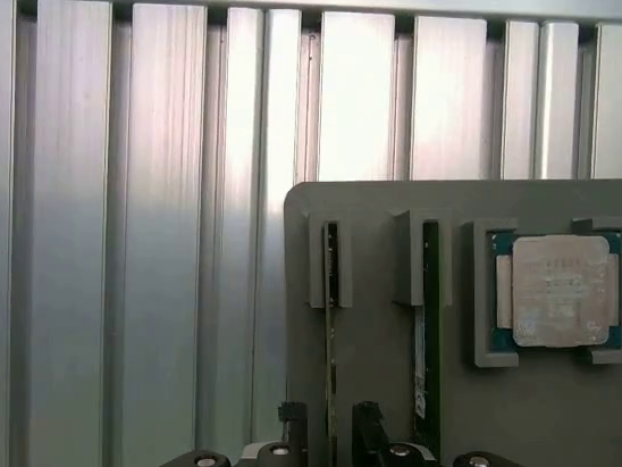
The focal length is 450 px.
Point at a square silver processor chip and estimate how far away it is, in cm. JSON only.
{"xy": [562, 309], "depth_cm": 17.1}
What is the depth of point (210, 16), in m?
0.191
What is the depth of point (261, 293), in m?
0.190
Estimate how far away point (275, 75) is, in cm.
18.9
